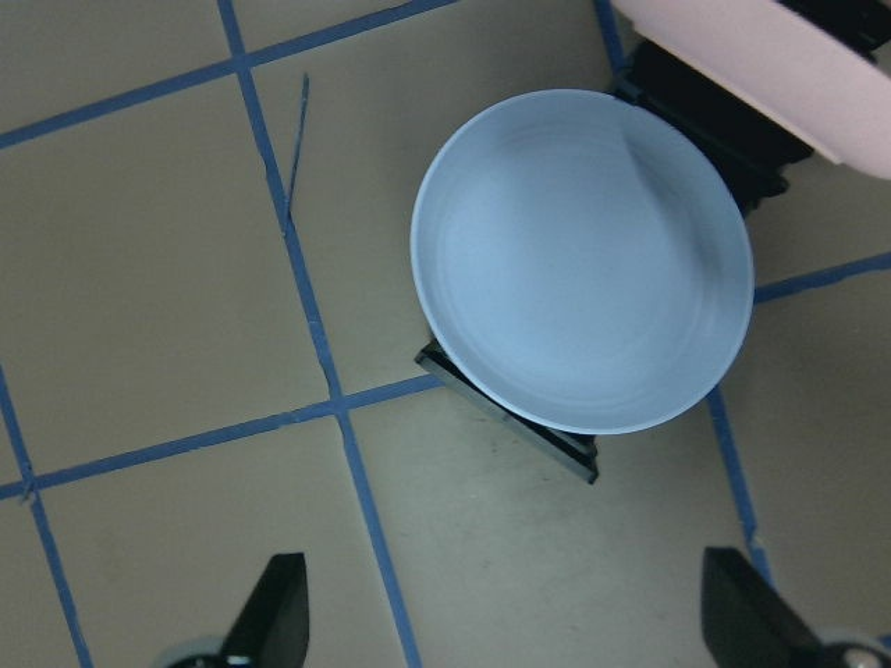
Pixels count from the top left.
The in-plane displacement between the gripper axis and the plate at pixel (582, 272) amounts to 6.9 cm right and 7.0 cm up.
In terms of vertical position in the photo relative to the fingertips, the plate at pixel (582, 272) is further up.
